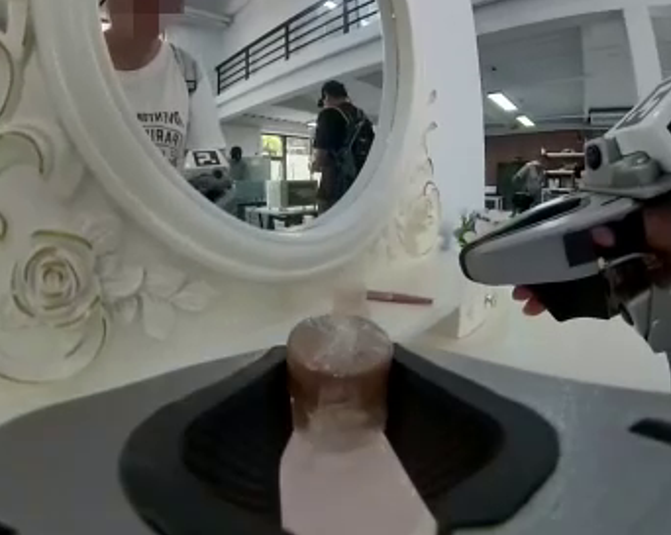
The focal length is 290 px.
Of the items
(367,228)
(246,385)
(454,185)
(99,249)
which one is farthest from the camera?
(454,185)

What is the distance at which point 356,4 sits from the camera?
2916mm

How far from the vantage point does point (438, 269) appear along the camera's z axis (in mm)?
529

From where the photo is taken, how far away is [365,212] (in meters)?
0.398

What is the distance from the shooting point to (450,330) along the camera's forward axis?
0.465 meters

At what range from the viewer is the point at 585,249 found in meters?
0.131

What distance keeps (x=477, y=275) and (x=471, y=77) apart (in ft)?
2.869

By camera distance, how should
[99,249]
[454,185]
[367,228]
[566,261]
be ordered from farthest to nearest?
[454,185] > [367,228] > [99,249] > [566,261]

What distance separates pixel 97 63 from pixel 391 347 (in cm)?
25.0

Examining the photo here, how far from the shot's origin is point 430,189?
0.532 meters

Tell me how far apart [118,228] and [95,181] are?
4.0 cm

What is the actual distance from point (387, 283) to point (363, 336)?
0.349 meters

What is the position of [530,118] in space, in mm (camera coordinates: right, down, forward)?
(3418, -2417, 4146)

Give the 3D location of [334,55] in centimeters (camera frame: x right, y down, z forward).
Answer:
(0.0, -276.8, 325.7)

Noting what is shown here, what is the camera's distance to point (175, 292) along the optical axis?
24.1 centimetres

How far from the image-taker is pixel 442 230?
594mm

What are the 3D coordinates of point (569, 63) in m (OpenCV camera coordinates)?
(3.124, -2.476, 2.676)

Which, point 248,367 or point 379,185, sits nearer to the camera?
point 248,367

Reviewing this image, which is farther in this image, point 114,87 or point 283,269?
point 283,269

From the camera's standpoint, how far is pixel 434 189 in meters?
0.541

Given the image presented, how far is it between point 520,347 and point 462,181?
1.402 ft

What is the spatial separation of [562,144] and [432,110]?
5.532 meters

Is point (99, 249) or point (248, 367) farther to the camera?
point (99, 249)
